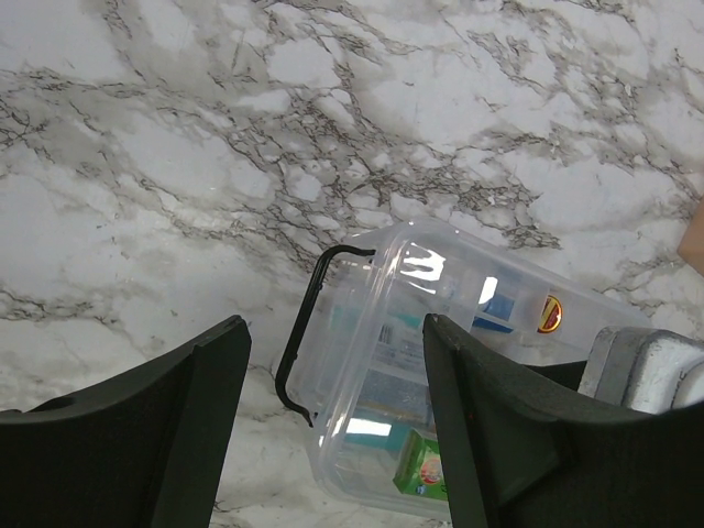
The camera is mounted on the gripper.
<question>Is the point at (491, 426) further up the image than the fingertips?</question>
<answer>No</answer>
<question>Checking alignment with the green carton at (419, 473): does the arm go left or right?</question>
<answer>Right</answer>
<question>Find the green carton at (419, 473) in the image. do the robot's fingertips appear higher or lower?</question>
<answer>Higher</answer>
